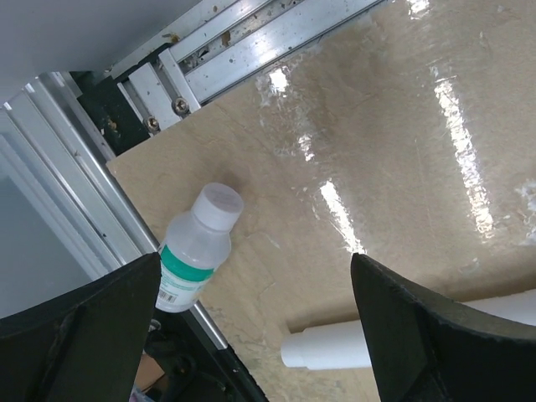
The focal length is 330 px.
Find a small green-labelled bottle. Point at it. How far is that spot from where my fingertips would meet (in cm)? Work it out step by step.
Where the fingertips would meet: pixel (255, 257), depth ≈ 14.8 cm
Small green-labelled bottle: pixel (198, 246), depth ≈ 20.8 cm
Forward = object depth − fingertip depth = 20.8 − 14.8 = 6.0 cm
Right of the fingertips ≈ -4.0 cm
Down from the fingertips ≈ 0.3 cm
Straight-line distance = √(forward² + right² + down²) = √(6.0² + (-4.0)² + 0.3²) = 7.2 cm
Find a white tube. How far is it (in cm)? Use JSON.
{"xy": [334, 348], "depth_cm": 23.4}
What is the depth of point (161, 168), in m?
0.237
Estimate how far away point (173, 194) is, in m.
0.245
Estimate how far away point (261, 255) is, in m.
0.249
